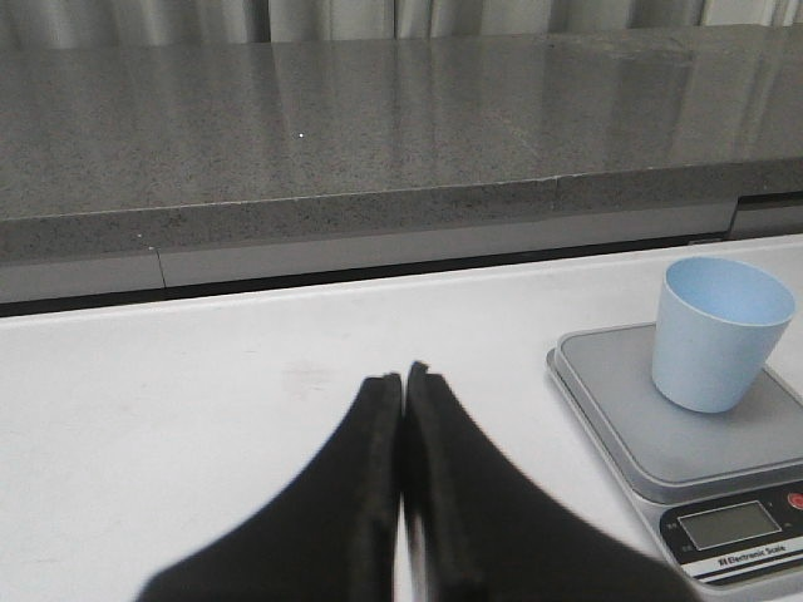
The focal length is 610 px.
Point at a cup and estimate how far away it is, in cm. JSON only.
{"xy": [704, 316], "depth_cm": 36.0}
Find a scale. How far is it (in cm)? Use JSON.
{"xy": [712, 482], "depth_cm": 36.5}
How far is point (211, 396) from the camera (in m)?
0.472
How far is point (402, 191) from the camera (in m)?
0.559
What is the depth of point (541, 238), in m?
0.634
